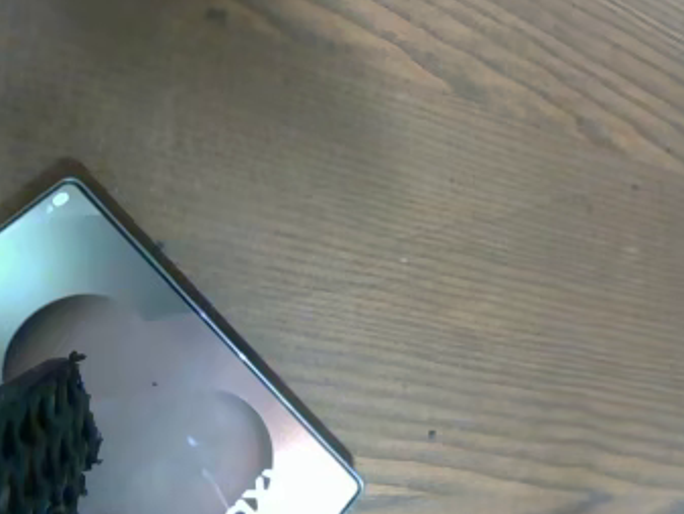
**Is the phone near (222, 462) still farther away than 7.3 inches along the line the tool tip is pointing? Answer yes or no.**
No

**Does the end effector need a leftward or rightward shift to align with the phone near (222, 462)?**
Left

